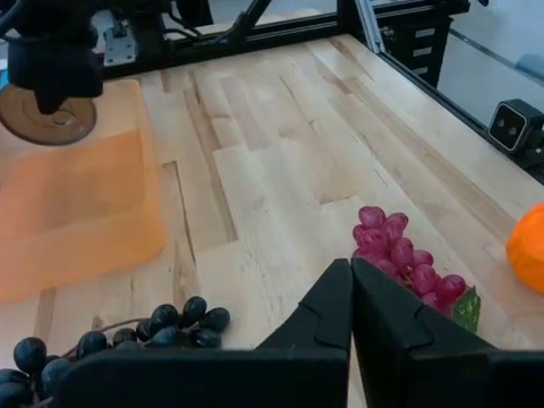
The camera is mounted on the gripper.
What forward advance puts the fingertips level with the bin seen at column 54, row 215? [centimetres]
Approximately 26 centimeters.
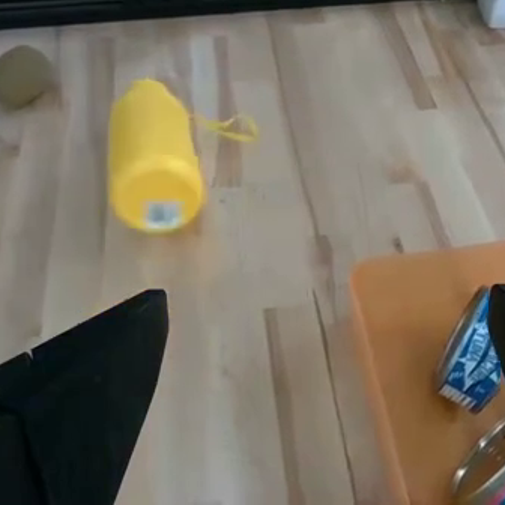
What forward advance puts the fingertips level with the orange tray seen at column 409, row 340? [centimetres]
Approximately 24 centimeters.
